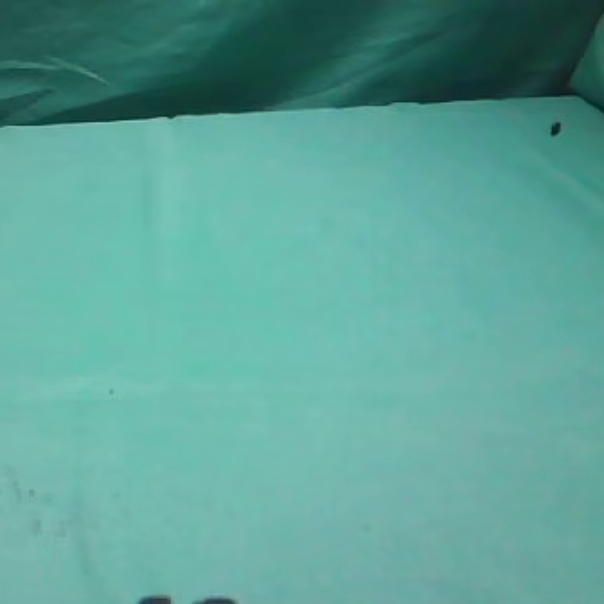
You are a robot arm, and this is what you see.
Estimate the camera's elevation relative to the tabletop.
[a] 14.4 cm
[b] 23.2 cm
[b] 23.2 cm
